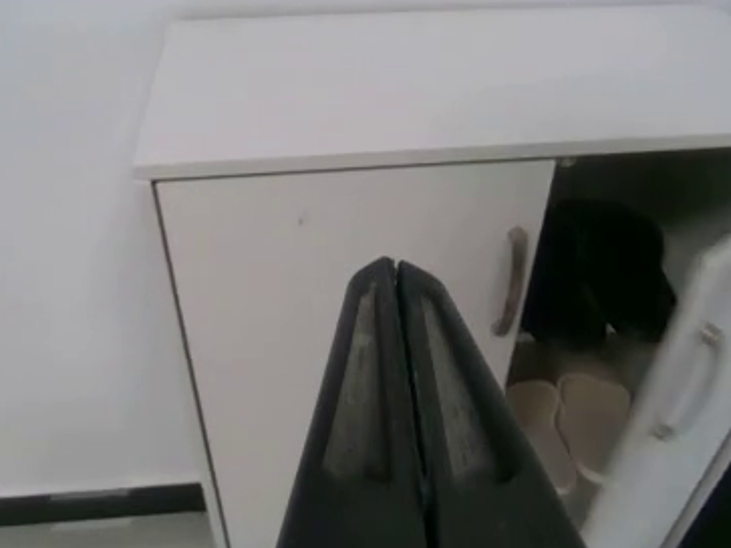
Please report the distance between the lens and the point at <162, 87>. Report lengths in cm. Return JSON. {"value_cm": 48}
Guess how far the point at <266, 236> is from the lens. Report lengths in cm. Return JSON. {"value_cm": 43}
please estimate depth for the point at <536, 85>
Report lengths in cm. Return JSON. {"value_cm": 49}
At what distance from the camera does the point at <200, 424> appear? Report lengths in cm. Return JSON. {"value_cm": 54}
